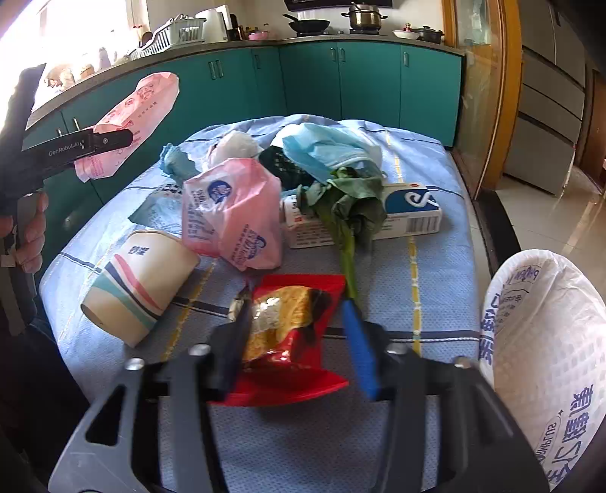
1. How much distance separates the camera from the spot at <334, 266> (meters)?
0.17
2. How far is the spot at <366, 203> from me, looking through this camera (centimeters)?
16
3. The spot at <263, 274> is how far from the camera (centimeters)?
17
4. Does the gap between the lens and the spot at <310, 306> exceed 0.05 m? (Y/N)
Y
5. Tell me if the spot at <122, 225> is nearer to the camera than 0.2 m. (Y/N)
N
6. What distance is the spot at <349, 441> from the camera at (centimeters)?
9
